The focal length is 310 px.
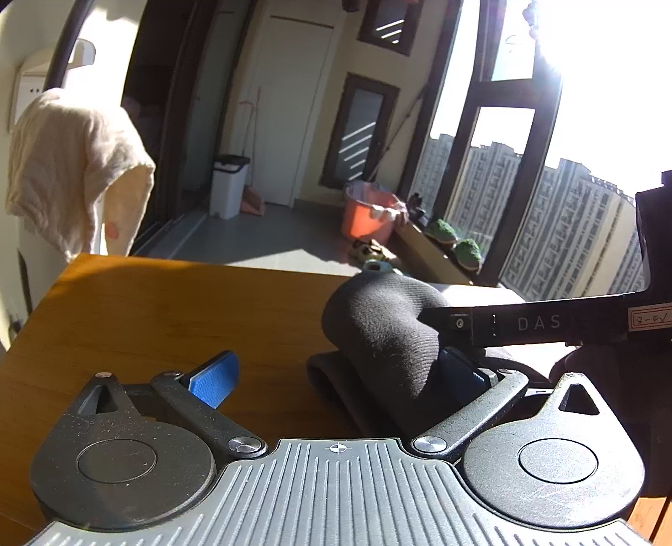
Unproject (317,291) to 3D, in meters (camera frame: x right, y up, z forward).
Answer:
(-0.020, -0.014, 0.310)

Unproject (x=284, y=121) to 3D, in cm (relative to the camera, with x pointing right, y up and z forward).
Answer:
(-40.2, 116.7, 213.6)

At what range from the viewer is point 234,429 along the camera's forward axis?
6.9 cm

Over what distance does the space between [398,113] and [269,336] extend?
8.187 ft

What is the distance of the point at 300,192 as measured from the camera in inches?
96.70

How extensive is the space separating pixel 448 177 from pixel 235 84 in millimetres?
1679

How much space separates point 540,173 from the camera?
111.9 cm

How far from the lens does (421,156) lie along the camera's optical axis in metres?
2.345

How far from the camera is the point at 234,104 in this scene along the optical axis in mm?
2002

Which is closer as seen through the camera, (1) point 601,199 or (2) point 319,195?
(1) point 601,199

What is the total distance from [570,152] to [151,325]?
1465 mm

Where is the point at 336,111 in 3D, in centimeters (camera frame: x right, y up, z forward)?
(-1.1, 128.8, 220.4)

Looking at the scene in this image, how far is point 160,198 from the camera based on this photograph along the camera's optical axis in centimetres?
142.7

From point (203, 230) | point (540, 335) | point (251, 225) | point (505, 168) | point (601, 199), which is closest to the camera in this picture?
point (540, 335)

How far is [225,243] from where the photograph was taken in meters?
1.599

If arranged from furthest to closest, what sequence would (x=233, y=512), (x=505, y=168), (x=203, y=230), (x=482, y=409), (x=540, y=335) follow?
(x=203, y=230) > (x=505, y=168) > (x=540, y=335) > (x=482, y=409) > (x=233, y=512)

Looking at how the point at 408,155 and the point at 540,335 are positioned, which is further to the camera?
the point at 408,155

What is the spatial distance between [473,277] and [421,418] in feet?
4.650

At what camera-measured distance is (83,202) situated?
0.808 ft

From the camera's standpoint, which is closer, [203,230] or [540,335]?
[540,335]

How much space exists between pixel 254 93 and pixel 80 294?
7.550 feet

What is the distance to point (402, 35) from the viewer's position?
1.944m

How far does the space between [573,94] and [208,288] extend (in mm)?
1539
